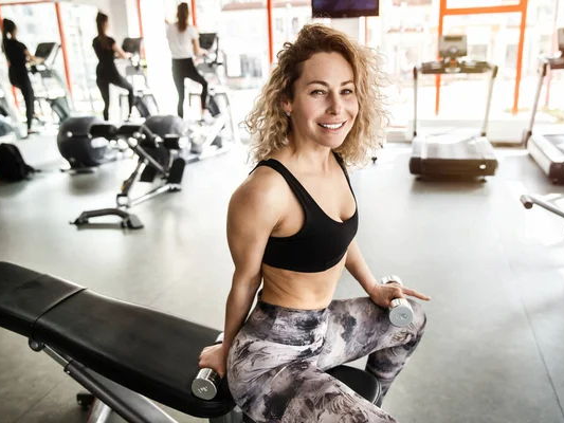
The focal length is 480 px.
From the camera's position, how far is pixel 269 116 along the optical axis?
1135mm

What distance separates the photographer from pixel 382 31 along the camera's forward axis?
7.00 m

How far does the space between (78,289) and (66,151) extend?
4.30 metres

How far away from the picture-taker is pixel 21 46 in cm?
633

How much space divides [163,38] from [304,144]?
23.3 feet

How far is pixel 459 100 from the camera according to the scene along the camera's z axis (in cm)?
744

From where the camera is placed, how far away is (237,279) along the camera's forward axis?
3.64ft

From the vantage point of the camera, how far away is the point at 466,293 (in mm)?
2511

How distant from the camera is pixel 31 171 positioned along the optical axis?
215 inches

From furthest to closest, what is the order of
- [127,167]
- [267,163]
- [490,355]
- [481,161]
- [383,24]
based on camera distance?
1. [383,24]
2. [127,167]
3. [481,161]
4. [490,355]
5. [267,163]

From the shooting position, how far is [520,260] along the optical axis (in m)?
2.87

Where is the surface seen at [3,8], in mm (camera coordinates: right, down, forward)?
(-5133, -3740, 9055)

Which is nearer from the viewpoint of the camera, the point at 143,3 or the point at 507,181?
the point at 507,181

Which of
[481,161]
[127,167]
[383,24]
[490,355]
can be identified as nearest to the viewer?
[490,355]

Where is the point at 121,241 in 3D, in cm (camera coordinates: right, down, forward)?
(-115, 22, 349)

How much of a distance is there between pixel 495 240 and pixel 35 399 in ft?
9.04

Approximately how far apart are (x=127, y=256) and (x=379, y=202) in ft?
6.78

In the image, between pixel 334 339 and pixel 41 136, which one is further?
pixel 41 136

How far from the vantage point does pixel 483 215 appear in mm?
3671

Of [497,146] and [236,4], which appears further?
[236,4]

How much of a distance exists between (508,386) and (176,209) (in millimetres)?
3002

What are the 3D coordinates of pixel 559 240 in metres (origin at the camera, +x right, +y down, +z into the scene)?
(1.82, 0.19, 3.12)

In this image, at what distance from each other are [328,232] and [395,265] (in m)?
1.88
